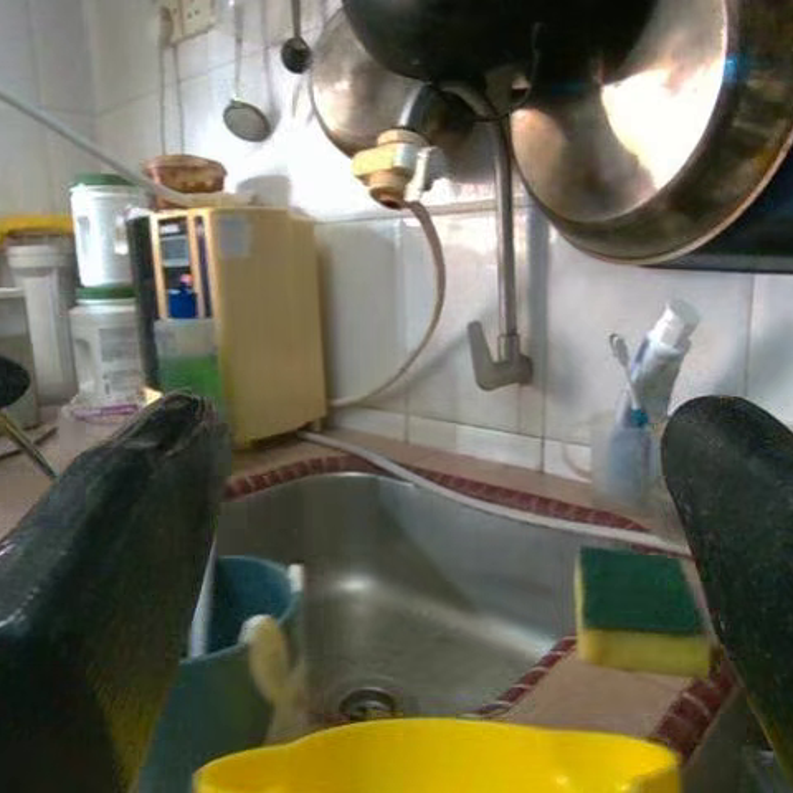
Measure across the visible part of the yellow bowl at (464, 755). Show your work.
Real size ≈ 13.7 cm
Edge pixels: (238, 755), (674, 755)
Size in the image = 674 − 238 = 436 px
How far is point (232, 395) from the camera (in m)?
0.752
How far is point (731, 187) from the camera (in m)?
0.477
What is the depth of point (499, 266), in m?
0.663
